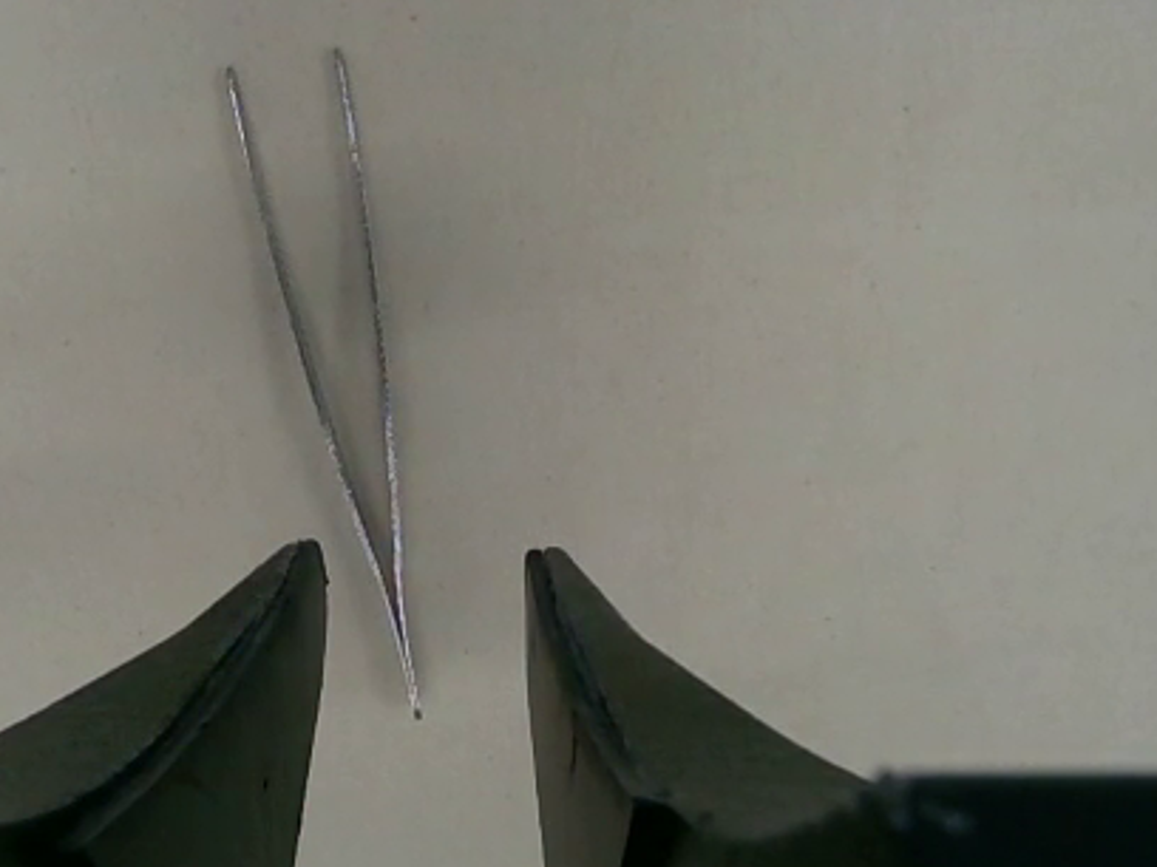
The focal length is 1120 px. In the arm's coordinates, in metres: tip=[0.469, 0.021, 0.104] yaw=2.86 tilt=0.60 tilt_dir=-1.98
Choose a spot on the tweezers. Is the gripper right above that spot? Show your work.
Tweezers: pixel (392, 576)
Spot straight below the gripper: (410, 410)
Offset right in the picture ≈ -0.004 m
Offset up in the picture ≈ -0.038 m
Picture right, in the arm's axes = (cos(yaw), sin(yaw)) = (cos(2.86), sin(2.86)) = (-0.961, 0.278)
Picture up, in the arm's axes = (-sin(yaw), cos(yaw)) = (-0.278, -0.961)
Move = offset right * picture right + offset up * picture up = -0.004 * (-0.961, 0.278) + (-0.038) * (-0.278, -0.961) = (0.014, 0.035) m
Goal = tip + move = (0.469, 0.021) + (0.014, 0.035) = (0.483, 0.056) m
Distance to move = sqrt(0.014^2 + 0.035^2) = 0.038 m
Lined up (within 0.02 m)? 0.038 >= 0.02, so no
